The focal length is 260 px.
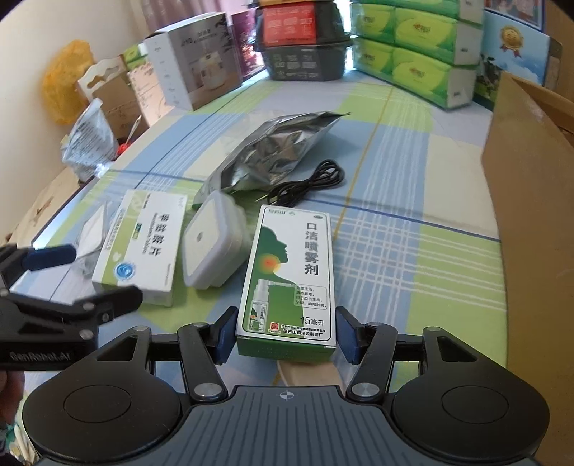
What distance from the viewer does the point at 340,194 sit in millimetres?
265

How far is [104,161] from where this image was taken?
90.3 cm

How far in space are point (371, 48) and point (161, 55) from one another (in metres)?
0.415

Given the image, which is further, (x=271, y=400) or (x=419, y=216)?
(x=419, y=216)

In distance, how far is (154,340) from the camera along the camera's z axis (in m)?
0.083

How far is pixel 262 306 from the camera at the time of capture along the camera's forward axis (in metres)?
0.132

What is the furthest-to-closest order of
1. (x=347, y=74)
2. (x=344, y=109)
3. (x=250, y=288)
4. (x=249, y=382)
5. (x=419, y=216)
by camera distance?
(x=347, y=74) > (x=344, y=109) > (x=419, y=216) > (x=249, y=382) > (x=250, y=288)

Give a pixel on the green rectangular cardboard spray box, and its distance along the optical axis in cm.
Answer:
(289, 276), 14.5 cm

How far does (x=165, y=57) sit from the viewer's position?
0.376m

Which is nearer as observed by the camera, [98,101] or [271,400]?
[271,400]

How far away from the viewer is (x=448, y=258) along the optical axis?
0.202 meters

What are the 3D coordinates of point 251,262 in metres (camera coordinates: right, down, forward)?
(-0.019, 0.008, 0.150)

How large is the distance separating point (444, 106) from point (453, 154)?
137mm

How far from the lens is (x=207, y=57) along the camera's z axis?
1.333 feet

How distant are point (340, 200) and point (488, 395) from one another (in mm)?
231

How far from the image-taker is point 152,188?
12.91 inches

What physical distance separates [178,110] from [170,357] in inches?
21.49

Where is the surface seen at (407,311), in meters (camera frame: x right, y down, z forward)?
(0.091, 0.047, 0.183)
